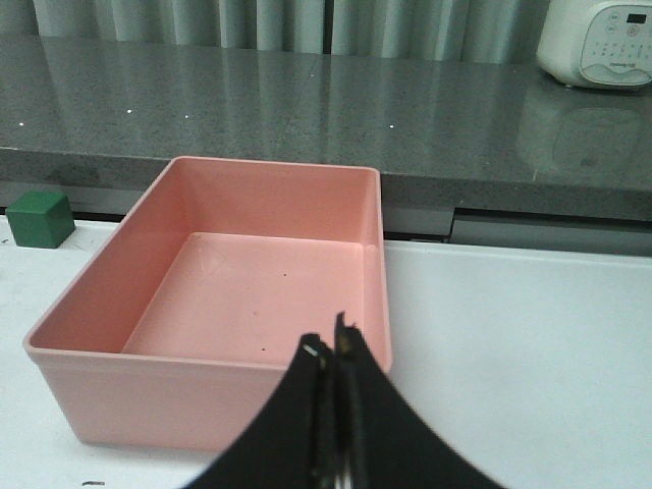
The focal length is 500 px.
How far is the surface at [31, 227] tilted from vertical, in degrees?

1

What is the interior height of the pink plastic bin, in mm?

98

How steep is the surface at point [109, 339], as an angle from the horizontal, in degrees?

87

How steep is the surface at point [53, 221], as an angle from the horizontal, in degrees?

89

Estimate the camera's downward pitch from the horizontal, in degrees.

33

